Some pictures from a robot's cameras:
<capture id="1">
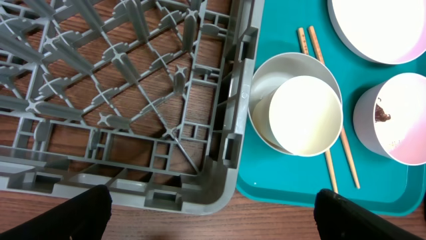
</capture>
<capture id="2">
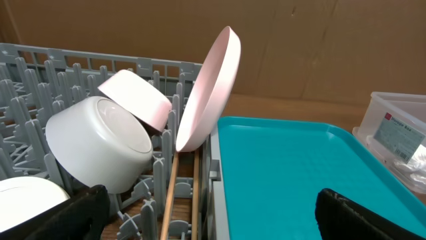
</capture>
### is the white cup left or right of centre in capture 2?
left

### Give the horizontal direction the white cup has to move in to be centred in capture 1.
left

